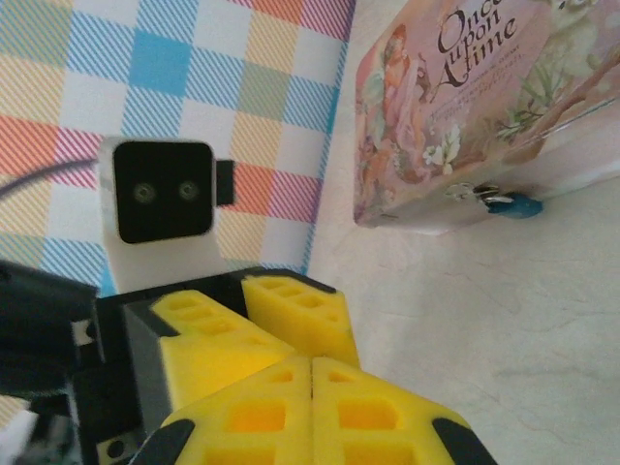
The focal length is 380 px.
**Question:** distance the padlock seen at [520, 206] and the spot at [493, 277]
Use inches. A rough figure will do. Return JSON.
**Answer:** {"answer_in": 3}

**Question:** Find the depth of the spot at [541, 317]. Use inches. A rough figure will do. Return JSON.
**Answer:** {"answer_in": 10}

**Question:** I want to know how far the spot at [516, 230] is from the camera. Use inches. A rough figure will do. Return JSON.
**Answer:** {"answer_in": 11}

**Question:** If I'm looking through this camera, how far away is the padlock seen at [520, 206]? Use inches. A rough figure will do. Return JSON.
**Answer:** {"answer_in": 10}

**Question:** Check which of the spot at [235, 129] and the spot at [493, 277] is farther from the camera. Return JSON.
**Answer:** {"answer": "spot at [235, 129]"}

**Question:** Which is farther out, the spot at [597, 88] or the spot at [535, 141]? Return JSON.
**Answer:** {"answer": "spot at [535, 141]"}

**Question:** How much distance lies between the spot at [535, 141] and the spot at [541, 317], point to point? Use inches. A rough figure will do. Return JSON.
**Answer:** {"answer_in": 5}

**Question:** Report the depth value at the spot at [111, 201]. Use inches. A rough figure will do. Return JSON.
**Answer:** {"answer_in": 6}

